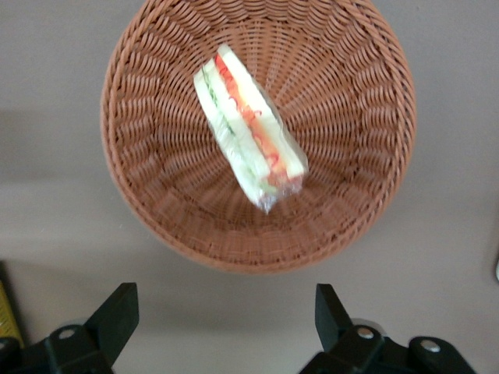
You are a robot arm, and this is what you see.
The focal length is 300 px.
the sandwich less than 7 inches from the end effector fingertips
Answer: yes
the basket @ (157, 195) less than 20 inches from the end effector fingertips
Answer: yes
